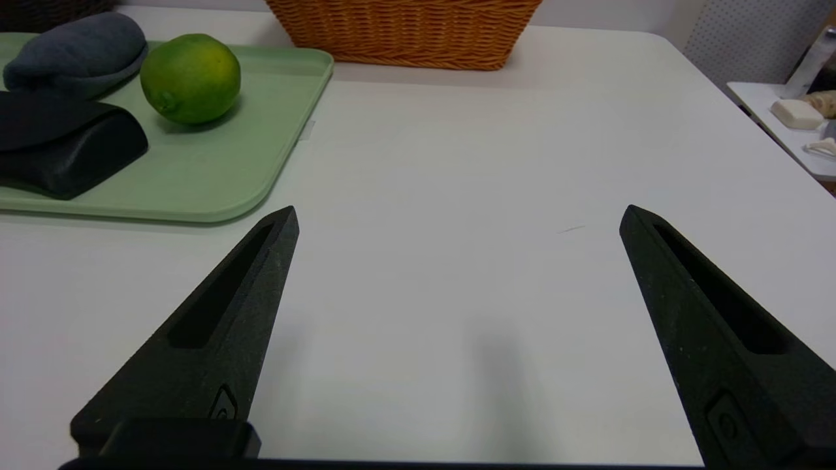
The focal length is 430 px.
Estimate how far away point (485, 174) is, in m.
0.308
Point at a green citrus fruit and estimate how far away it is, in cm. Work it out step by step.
Location: (189, 78)
Edges: (144, 94), (240, 65)
Size in pixels = sqrt((240 - 144)^2 + (94 - 65)^2) = 100 px
Real size ≈ 7.1 cm
Depth = focal length * real size / size in pixels = 430 * 7.1 / 100 = 30.5 cm
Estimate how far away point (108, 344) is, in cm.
19.9
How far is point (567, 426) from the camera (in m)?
0.178
